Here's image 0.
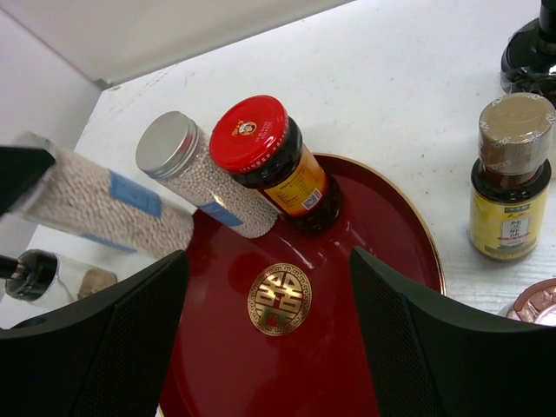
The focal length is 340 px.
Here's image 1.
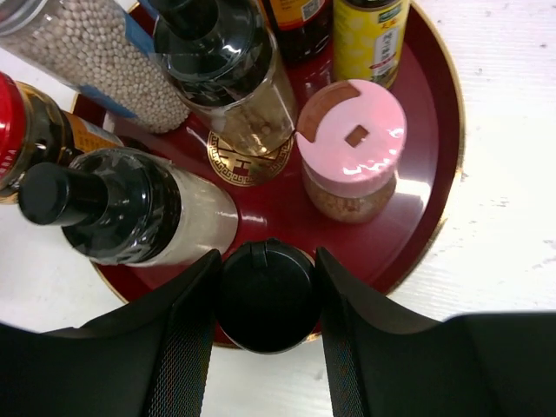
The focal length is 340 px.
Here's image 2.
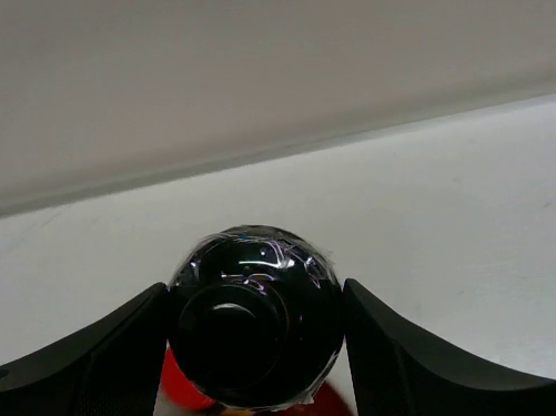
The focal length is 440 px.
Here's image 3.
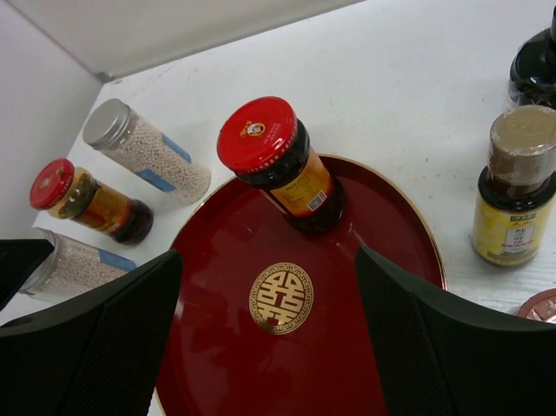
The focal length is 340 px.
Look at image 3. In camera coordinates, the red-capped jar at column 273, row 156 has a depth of 23.7 centimetres.
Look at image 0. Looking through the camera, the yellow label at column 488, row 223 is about 21.0 centimetres away.
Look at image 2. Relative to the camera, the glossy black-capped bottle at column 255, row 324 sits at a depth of 11.1 centimetres.
